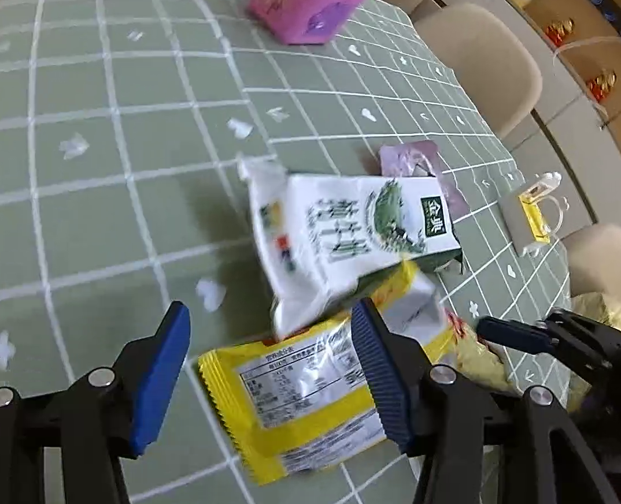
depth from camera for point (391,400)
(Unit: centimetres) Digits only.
7.8
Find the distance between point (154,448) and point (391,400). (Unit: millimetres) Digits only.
100
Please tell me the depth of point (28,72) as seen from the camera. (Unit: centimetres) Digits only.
14.0
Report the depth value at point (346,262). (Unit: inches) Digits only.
6.5
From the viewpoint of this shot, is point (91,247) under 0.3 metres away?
yep
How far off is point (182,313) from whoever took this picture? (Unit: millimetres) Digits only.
110
